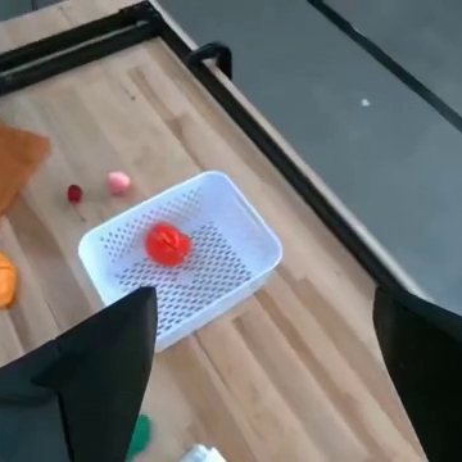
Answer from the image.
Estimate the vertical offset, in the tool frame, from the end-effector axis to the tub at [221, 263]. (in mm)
Move 174 millimeters down.

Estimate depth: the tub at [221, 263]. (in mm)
Approximately 544 millimeters.

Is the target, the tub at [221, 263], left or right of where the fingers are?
For the tub at [221, 263], it's left.

